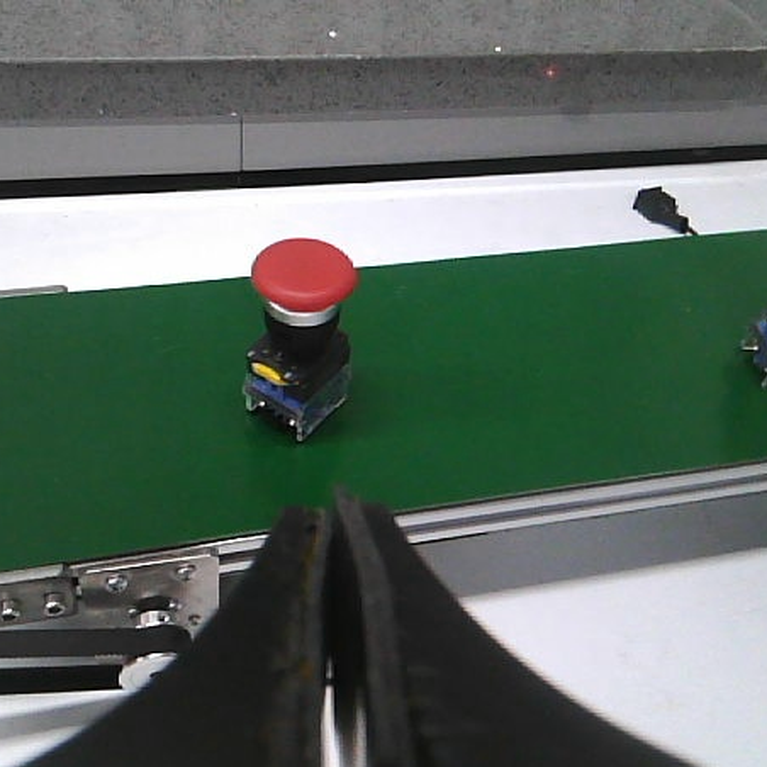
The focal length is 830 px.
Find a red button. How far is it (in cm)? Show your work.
Position in the image: (301, 272)
Edge pixels: (251, 274), (357, 274)
Size in the image = 357 − 251 = 106 px
Physical size ≈ 3.8 cm
Distance = focal length × physical size ÷ size in the image = 830 × 3.8 ÷ 106 = 29.8 cm
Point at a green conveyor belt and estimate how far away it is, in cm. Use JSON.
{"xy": [60, 428], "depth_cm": 33.8}
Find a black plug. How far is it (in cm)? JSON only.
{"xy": [655, 204], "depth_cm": 60.3}
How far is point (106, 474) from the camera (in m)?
0.323
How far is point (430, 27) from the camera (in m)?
0.581
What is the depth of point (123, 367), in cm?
36.5
